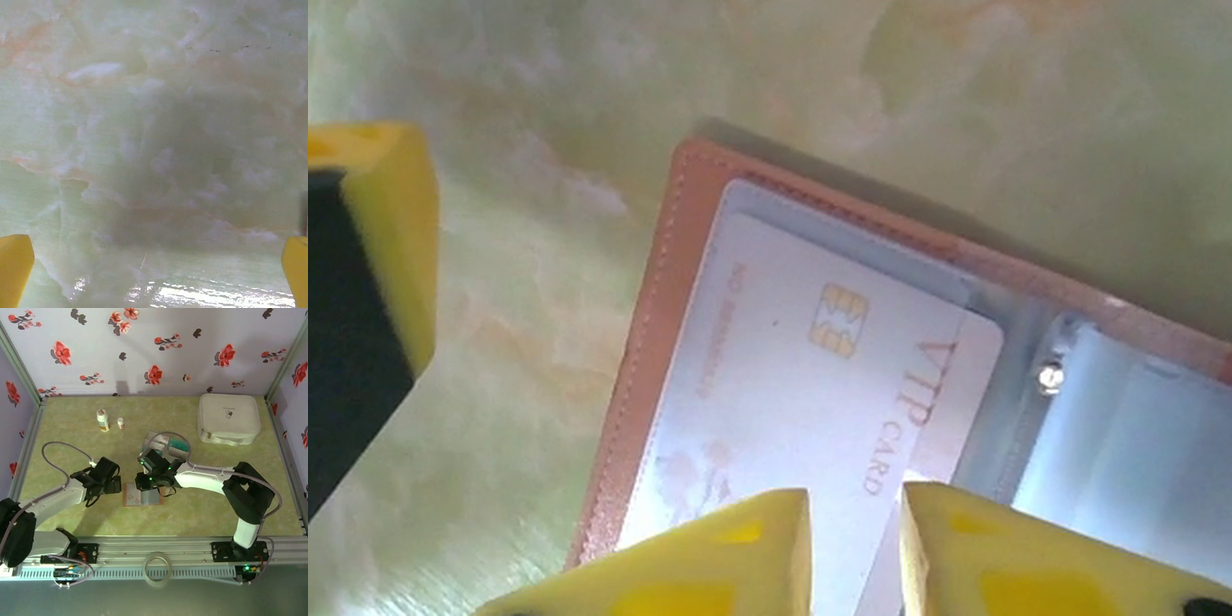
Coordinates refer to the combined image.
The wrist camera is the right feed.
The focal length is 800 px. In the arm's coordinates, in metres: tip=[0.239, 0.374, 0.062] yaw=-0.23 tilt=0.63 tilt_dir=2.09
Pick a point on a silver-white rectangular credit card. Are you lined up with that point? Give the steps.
Silver-white rectangular credit card: at (815, 354)
Spot straight below the gripper: (977, 426)
Gap right in the picture: about -0.030 m
Gap up in the picture: about 0.010 m
Picture right, in the arm's axes = (cos(yaw), sin(yaw)) = (cos(-0.23), sin(-0.23)) = (0.974, -0.228)
Picture up, in the arm's axes = (-sin(yaw), cos(yaw)) = (0.228, 0.974)
Move = gap right * picture right + gap up * picture up = -0.030 * (0.974, -0.228) + 0.010 * (0.228, 0.974) = (-0.027, 0.017) m
Target = tip + move = (0.239, 0.374) + (-0.027, 0.017) = (0.212, 0.391) m
Distance to move = sqrt((-0.027)^2 + 0.017^2) = 0.032 m
Lined up (within 0.02 m)? 0.032 >= 0.02, so no
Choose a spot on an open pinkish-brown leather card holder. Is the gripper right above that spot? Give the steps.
Open pinkish-brown leather card holder: at (655, 332)
Spot straight below the gripper: (977, 426)
Gap right in the picture: about -0.069 m
Gap up in the picture: about 0.013 m
Picture right, in the arm's axes = (cos(yaw), sin(yaw)) = (cos(-0.23), sin(-0.23)) = (0.974, -0.228)
Picture up, in the arm's axes = (-sin(yaw), cos(yaw)) = (0.228, 0.974)
Move = gap right * picture right + gap up * picture up = -0.069 * (0.974, -0.228) + 0.013 * (0.228, 0.974) = (-0.064, 0.028) m
Target = tip + move = (0.239, 0.374) + (-0.064, 0.028) = (0.175, 0.402) m
Distance to move = sqrt((-0.064)^2 + 0.028^2) = 0.070 m
Lined up (within 0.02 m)? 0.070 >= 0.02, so no
